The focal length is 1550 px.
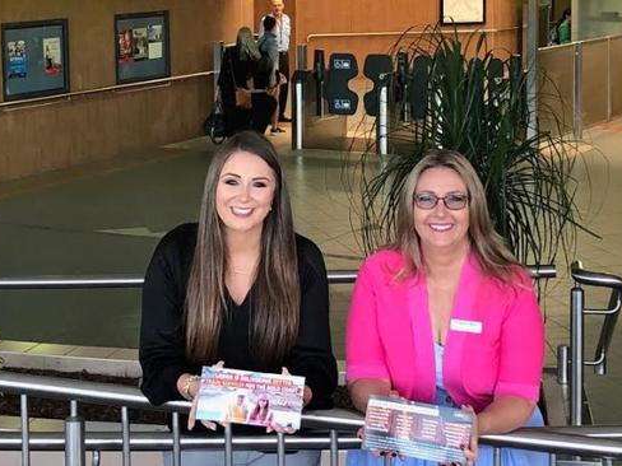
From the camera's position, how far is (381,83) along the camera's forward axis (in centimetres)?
1376

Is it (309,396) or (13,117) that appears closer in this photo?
(309,396)

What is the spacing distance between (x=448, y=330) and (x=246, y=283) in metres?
0.55

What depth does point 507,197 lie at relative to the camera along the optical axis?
6.64 metres

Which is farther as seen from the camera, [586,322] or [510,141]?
[586,322]

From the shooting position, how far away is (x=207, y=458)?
4.11 m

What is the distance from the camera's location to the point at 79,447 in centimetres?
394

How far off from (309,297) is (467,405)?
0.51 metres

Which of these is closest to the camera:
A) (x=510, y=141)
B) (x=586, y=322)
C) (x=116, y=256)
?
(x=510, y=141)

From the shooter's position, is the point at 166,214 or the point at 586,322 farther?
the point at 166,214

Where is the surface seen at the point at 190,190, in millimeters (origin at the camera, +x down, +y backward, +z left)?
(-407, -14769, 1147)

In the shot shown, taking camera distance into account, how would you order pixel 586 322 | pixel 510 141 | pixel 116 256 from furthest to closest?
pixel 116 256
pixel 586 322
pixel 510 141

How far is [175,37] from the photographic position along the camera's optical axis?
702 inches

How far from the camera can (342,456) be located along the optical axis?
6.39m

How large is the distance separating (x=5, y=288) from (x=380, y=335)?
2.86 m

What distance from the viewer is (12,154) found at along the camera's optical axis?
15.3 meters

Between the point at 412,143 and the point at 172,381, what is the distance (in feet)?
10.3

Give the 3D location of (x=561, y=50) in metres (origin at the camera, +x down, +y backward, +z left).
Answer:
(-2.11, -17.91, -2.88)

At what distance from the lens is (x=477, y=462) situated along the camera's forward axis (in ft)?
13.2

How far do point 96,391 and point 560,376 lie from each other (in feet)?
10.8

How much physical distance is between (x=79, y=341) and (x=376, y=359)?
547 cm

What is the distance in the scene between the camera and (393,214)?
6.79 m

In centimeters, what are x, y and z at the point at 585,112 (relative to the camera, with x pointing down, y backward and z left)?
(-146, -1884, -333)
